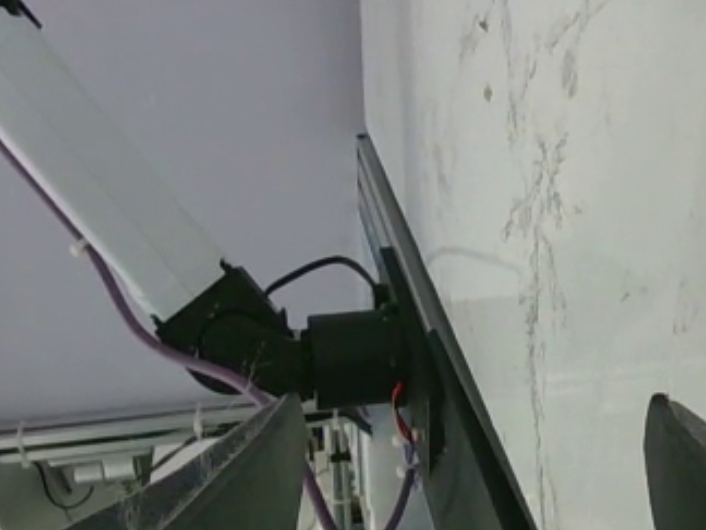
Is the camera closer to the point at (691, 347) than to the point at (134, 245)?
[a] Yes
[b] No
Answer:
a
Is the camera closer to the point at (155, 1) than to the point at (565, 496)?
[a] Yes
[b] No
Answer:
b
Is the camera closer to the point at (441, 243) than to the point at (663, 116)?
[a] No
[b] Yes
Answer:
a
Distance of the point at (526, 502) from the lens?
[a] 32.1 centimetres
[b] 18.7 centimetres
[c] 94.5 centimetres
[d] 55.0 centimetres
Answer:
a
